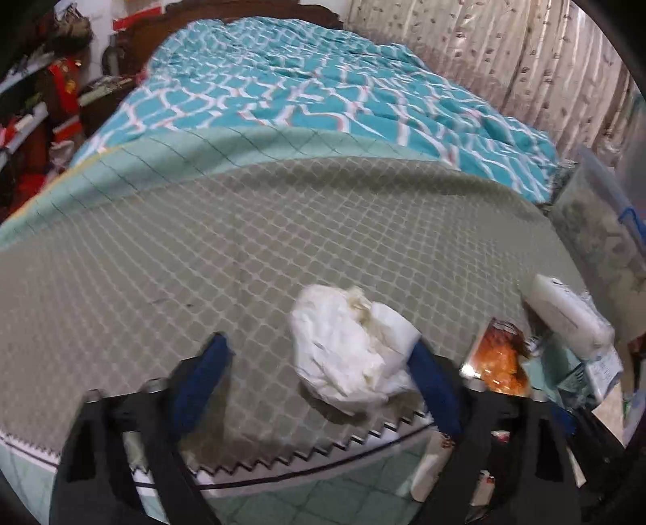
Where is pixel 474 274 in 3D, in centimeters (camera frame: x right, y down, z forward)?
(13.8, 0.2, 18.6)

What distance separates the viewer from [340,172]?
224 millimetres

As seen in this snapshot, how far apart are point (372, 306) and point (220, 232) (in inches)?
4.95

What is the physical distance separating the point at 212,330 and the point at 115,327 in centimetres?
7.0

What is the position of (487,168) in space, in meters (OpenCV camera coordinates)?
(0.296, -0.181, 0.330)

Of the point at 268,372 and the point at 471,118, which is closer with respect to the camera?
the point at 268,372

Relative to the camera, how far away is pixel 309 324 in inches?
4.11

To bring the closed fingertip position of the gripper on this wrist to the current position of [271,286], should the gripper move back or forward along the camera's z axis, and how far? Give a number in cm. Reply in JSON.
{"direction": "forward", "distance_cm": 2.3}

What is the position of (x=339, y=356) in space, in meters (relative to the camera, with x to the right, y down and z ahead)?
(0.009, 0.034, 0.096)

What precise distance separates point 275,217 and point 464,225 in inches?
7.46

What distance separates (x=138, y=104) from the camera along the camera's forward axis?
33.4cm

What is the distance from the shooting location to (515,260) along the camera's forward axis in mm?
208

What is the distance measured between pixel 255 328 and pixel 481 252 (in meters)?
0.214

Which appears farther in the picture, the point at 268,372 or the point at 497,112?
the point at 497,112

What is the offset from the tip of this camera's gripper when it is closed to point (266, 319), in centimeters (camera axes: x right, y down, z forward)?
(-2.9, -0.7, 1.0)

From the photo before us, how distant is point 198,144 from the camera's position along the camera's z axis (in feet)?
0.667

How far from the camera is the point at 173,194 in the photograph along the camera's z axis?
7.62 inches

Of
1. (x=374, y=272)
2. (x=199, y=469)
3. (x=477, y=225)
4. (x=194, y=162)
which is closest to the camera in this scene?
(x=199, y=469)

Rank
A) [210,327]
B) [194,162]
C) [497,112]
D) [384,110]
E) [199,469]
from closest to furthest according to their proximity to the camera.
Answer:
[199,469] → [210,327] → [194,162] → [384,110] → [497,112]

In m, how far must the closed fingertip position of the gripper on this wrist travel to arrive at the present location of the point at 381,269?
0.074

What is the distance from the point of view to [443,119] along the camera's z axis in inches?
17.22

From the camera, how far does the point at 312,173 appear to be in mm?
220

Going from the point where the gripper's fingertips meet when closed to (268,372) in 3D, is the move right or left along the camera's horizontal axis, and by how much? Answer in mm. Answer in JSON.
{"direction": "left", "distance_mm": 26}

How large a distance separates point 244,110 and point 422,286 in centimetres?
31.3

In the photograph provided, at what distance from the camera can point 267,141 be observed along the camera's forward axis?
22.3 centimetres

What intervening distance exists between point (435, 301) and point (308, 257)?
9.7 centimetres
